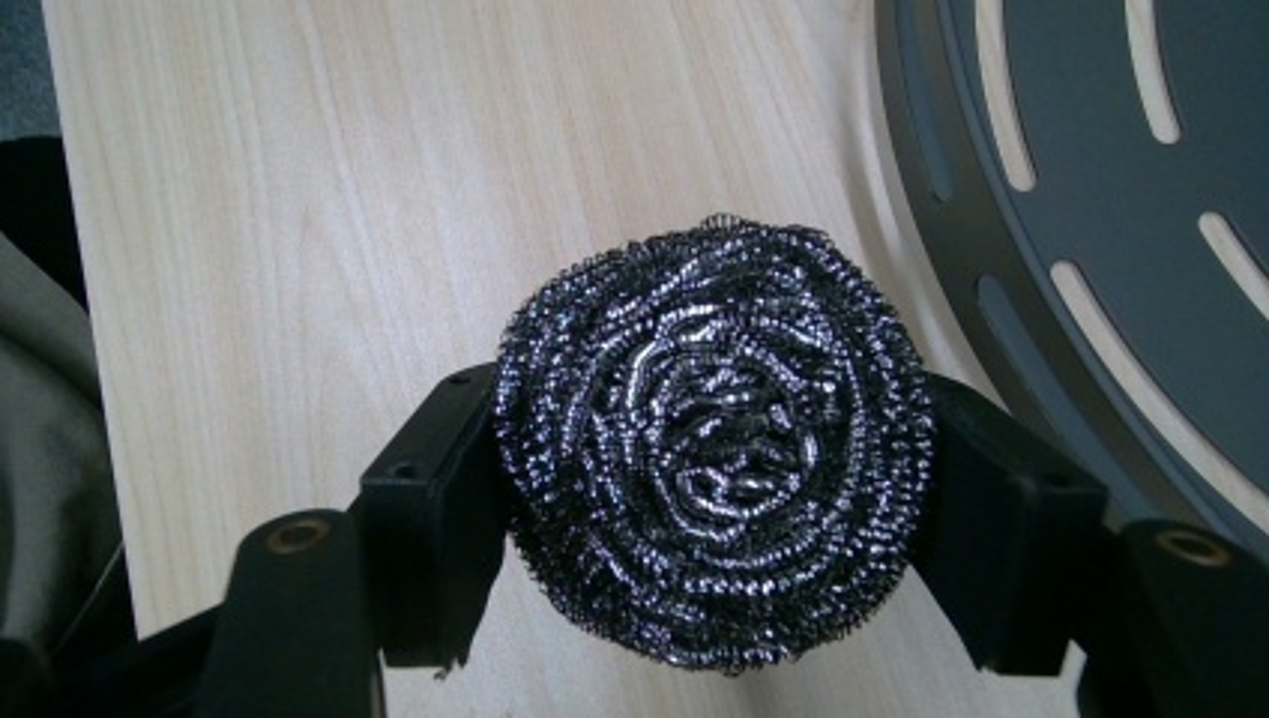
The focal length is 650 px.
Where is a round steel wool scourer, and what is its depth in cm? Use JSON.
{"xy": [716, 411], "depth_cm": 6.3}
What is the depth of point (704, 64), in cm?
18.6
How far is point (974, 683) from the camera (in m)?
0.159
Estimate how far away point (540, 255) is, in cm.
18.2
